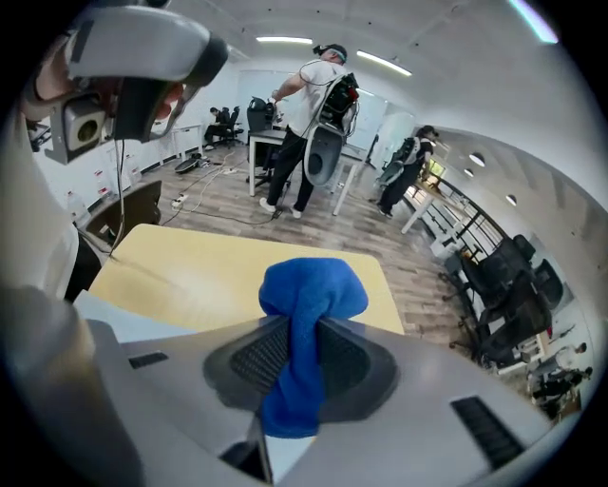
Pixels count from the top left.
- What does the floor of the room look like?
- Wood-look planks
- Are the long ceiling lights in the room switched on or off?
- Switched on
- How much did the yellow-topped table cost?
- Can't tell from the photo
- Verify: the blue cloth at x=312, y=290 has smaller depth from the camera than the spot at x=427, y=272.
- Yes.
- What is the direct line distance between the blue cloth at x=312, y=290 and the spot at x=175, y=282?
- Roughly 24.9 centimetres.
